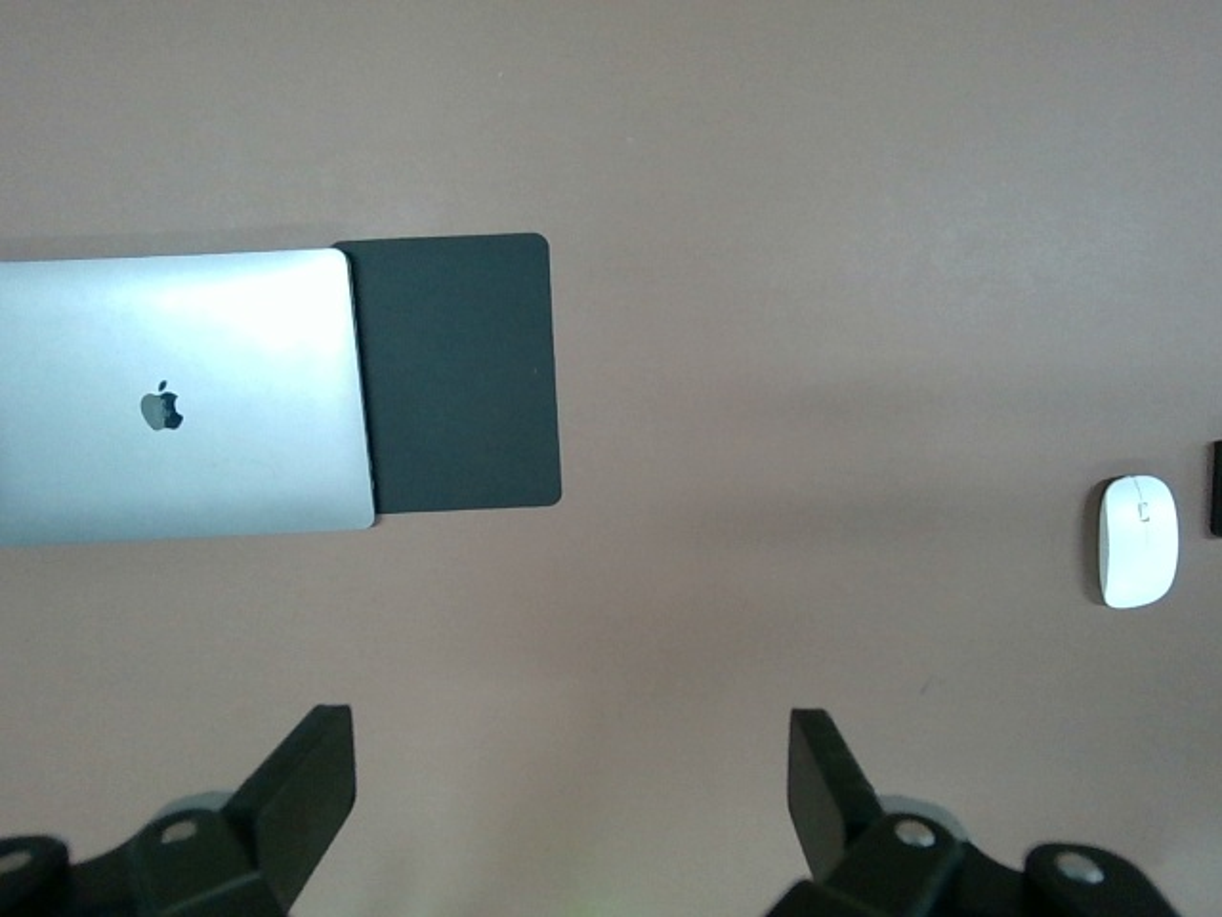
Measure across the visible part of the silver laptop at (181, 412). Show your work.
Real size ≈ 21.0 cm
Edge pixels: (175, 256), (187, 534)
Size in the image = √((187 - 175)² + (534 - 256)²) = 278 px
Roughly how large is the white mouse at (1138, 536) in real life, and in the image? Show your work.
Real size ≈ 11.1 cm
Edge pixels: (1138, 476), (1138, 606)
Size in the image = 606 - 476 = 130 px
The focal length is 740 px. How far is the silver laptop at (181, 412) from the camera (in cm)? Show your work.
Depth = focal length · real size / size in the image = 740 · 21.0 / 278 = 55.9 cm
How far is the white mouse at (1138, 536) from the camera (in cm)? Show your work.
Depth = focal length · real size / size in the image = 740 · 11.1 / 130 = 63.2 cm
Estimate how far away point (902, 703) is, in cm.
63.6
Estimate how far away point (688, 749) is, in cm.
63.6
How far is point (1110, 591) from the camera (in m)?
0.605
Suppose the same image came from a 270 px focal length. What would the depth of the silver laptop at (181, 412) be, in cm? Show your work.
Depth = focal length · real size / size in the image = 270 · 21.0 / 278 = 20.4 cm
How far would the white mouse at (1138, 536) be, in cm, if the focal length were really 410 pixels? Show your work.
Depth = focal length · real size / size in the image = 410 · 11.1 / 130 = 35.0 cm
